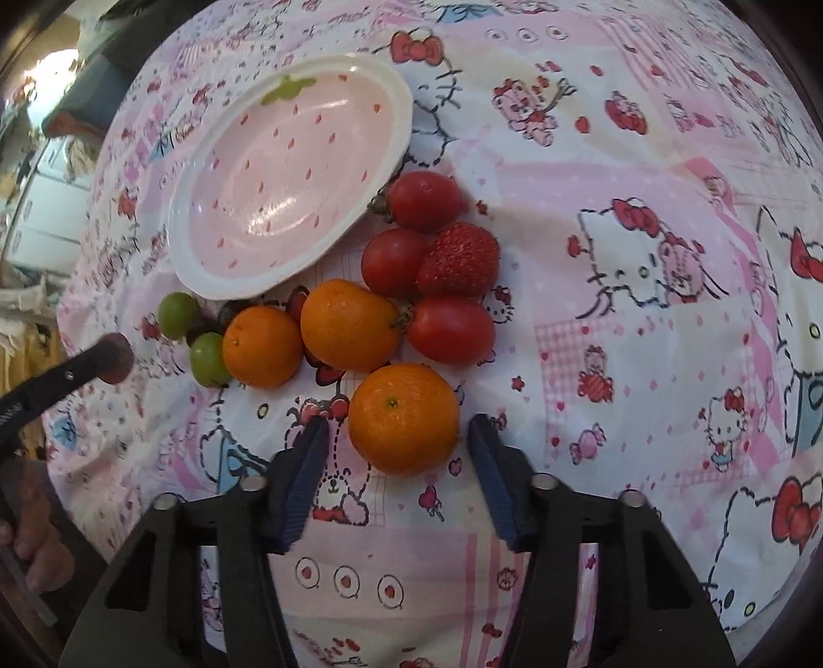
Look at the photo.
The orange seen at (404, 411) has a width of 40 millimeters.
In camera coordinates, the pink Hello Kitty cloth seen at (638, 156) has a depth of 107 millimeters.
From the lens, the strawberry plate seen at (296, 159) is about 187 millimeters away.
